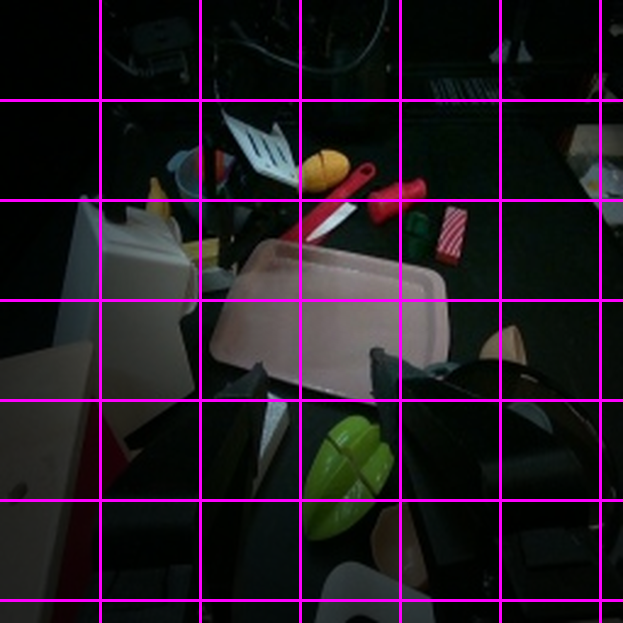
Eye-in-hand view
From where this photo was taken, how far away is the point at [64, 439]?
Roughly 7.7 in.
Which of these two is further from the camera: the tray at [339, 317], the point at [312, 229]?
The point at [312, 229].
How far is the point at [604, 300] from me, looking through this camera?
Roughly 16.8 in.
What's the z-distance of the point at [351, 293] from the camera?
Roughly 17.9 in.
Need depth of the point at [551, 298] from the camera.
Roughly 17.2 in.
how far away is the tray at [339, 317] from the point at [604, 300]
Roughly 11.8 in.
